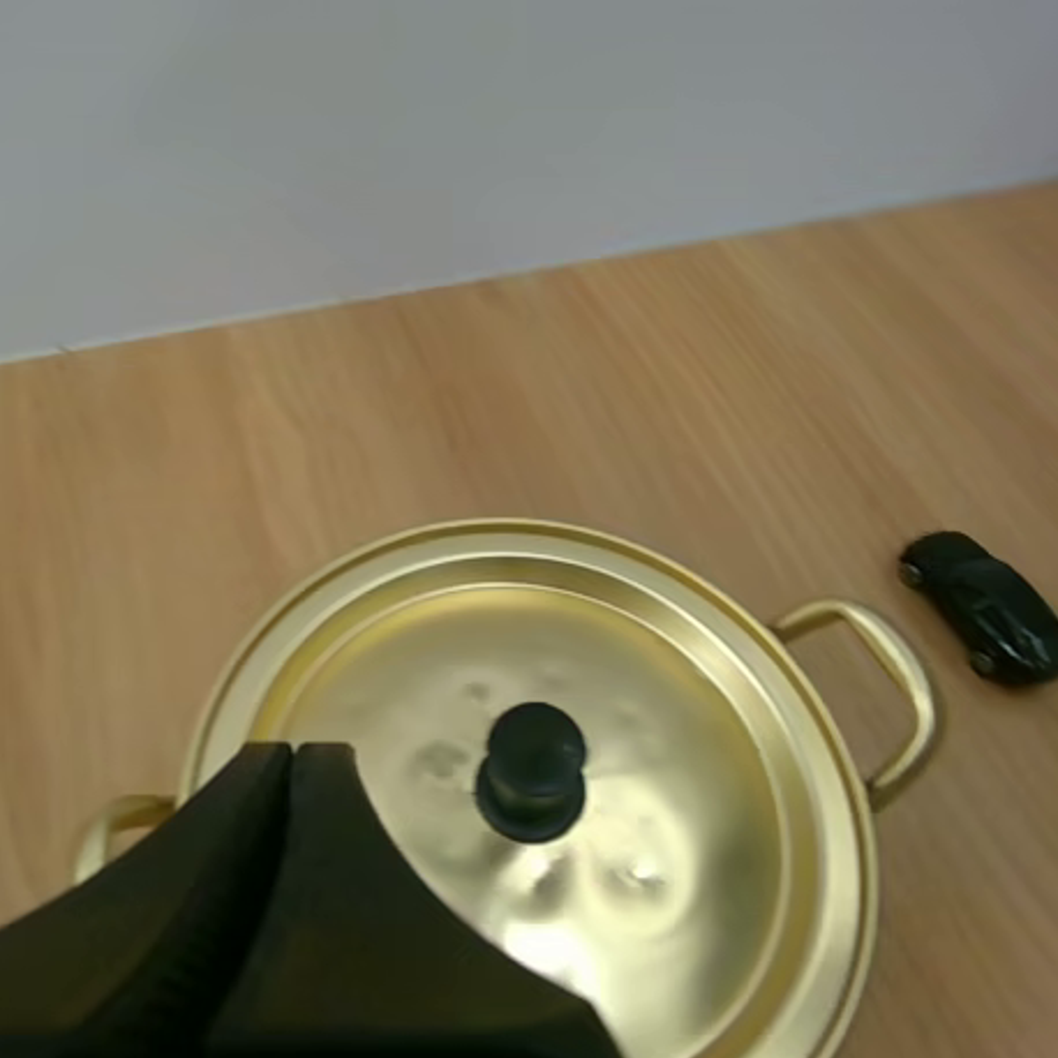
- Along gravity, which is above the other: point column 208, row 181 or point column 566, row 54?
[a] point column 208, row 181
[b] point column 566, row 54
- b
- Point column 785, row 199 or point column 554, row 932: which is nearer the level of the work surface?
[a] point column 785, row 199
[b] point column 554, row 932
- a
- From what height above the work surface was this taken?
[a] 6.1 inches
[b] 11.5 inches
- b
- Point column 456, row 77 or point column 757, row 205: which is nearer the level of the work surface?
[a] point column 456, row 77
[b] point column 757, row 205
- b
